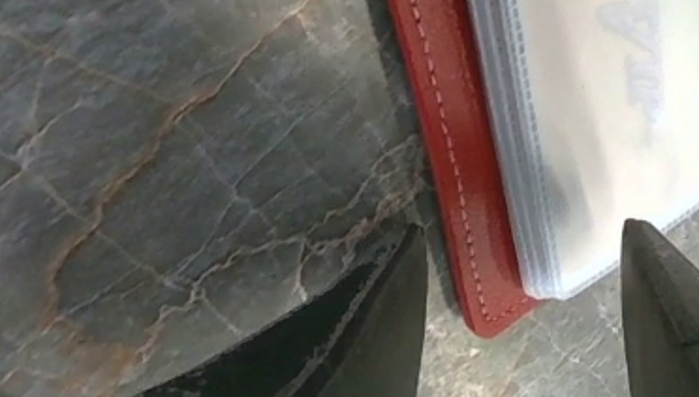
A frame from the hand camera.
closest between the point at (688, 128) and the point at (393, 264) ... The point at (393, 264).
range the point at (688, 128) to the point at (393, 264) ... 7.5 centimeters.
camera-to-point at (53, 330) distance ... 13.5 centimeters.
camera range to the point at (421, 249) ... 14.0 centimeters.
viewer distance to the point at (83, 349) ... 13.8 centimeters.
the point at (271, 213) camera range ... 14.1 centimeters.
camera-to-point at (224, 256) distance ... 14.1 centimeters.
